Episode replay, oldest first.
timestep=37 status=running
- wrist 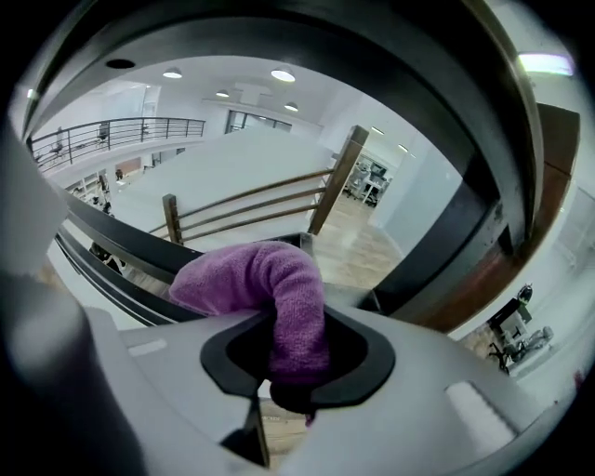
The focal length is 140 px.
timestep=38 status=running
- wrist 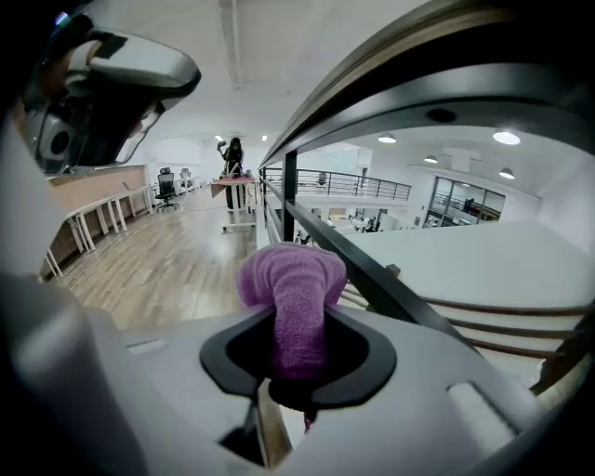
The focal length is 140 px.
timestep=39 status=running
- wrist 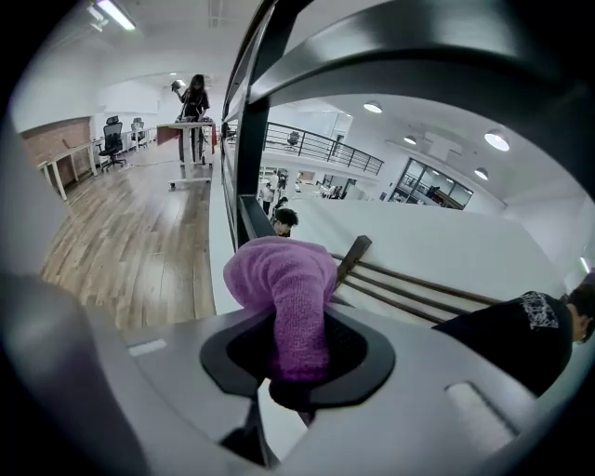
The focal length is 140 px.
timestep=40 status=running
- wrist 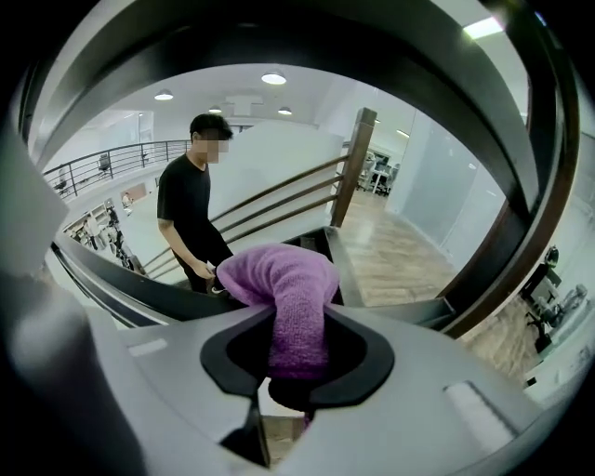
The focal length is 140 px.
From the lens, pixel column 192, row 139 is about 61 centimetres away.
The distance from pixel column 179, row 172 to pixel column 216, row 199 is 96 centimetres.
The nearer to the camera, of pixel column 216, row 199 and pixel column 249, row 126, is pixel column 216, row 199.
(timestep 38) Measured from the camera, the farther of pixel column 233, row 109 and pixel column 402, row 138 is pixel column 402, row 138.
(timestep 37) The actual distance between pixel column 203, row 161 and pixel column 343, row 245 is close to 201 centimetres.
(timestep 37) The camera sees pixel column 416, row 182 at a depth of 220 centimetres.
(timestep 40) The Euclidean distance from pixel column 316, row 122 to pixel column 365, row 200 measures 464 centimetres.
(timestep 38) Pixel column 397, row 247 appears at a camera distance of 156 centimetres.
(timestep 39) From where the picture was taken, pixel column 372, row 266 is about 157 centimetres away.
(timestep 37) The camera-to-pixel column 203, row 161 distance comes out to 132 centimetres.
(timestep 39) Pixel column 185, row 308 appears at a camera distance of 52 centimetres.
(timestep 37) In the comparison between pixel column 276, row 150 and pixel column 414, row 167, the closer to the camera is pixel column 276, row 150.
